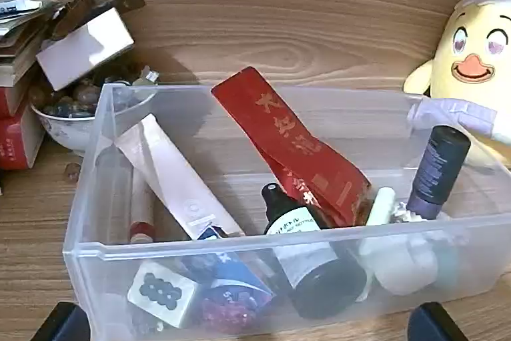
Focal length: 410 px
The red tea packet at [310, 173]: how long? 123 millimeters
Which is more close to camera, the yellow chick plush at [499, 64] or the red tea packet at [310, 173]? the red tea packet
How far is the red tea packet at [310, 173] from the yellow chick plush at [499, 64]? 220 millimeters
